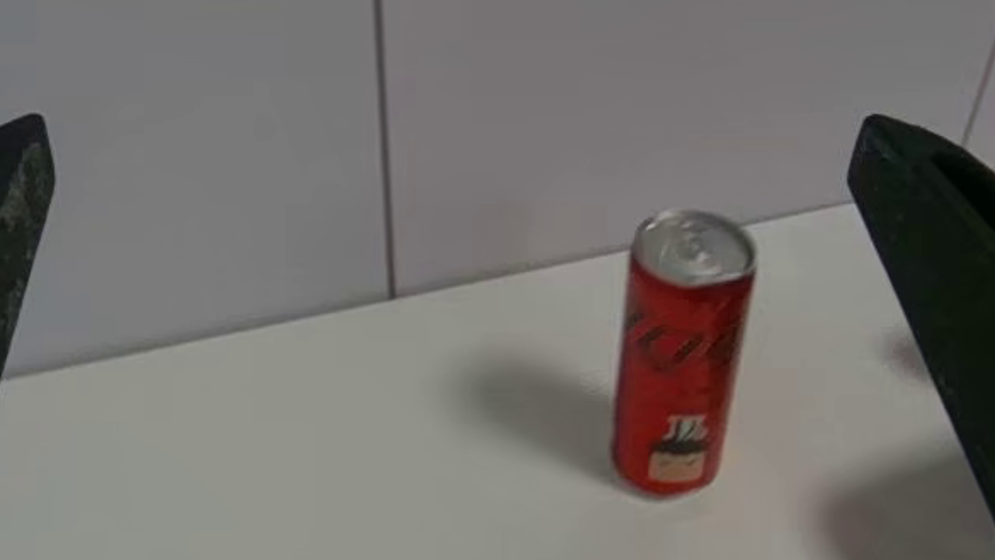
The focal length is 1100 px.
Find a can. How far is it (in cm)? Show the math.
Pixel: (691, 259)
Opposite edges: (622, 346), (737, 358)
Span in pixels = √((737 − 622)² + (358 − 346)²) = 116 px
Physical span ≈ 5.1 cm
Distance from the camera = focal length × physical span / span in pixels = 1100 × 5.1 / 116 = 48.4 cm
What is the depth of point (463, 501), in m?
0.560
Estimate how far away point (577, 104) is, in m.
0.655
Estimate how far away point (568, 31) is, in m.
0.622
